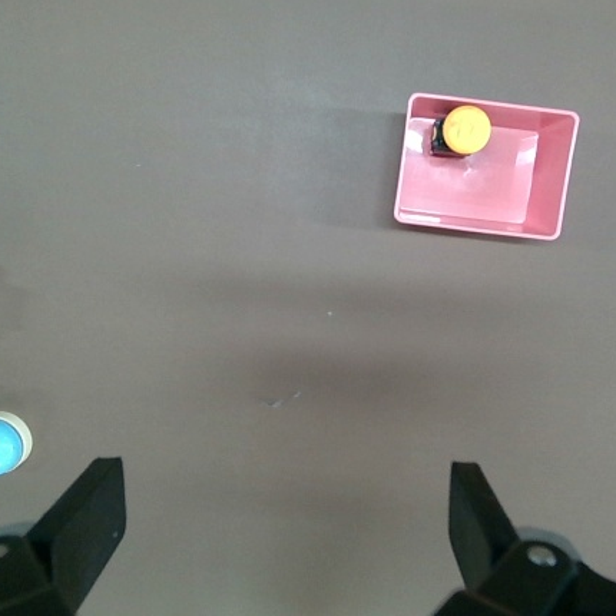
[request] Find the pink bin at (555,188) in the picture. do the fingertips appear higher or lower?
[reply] Lower.
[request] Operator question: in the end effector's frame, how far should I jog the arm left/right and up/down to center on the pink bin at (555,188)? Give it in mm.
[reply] 214 millimetres to the right; 97 millimetres up.
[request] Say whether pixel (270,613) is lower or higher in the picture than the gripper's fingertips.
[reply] Lower.
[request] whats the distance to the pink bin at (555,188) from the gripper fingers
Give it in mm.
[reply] About 409 millimetres.
